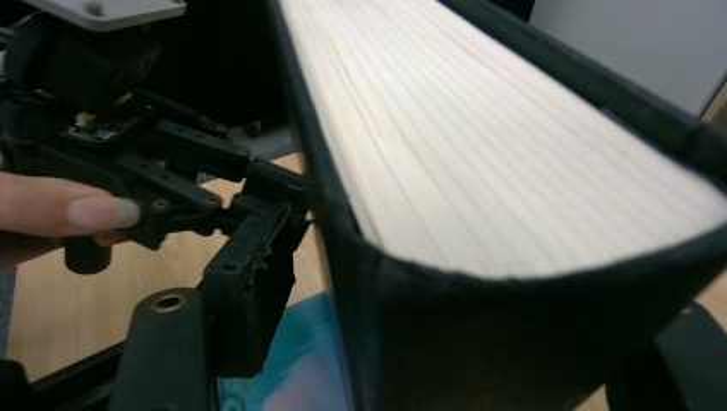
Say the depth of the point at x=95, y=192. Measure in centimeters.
Its depth is about 15.2 centimeters.
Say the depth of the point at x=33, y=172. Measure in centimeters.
Its depth is about 15.1 centimeters.
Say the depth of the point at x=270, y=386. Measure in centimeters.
Its depth is about 22.2 centimeters.
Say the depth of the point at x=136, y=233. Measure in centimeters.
Its depth is about 16.2 centimeters.
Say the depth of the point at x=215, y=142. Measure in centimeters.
Its depth is about 20.5 centimeters.
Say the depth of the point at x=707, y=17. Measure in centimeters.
Its depth is about 106.0 centimeters.
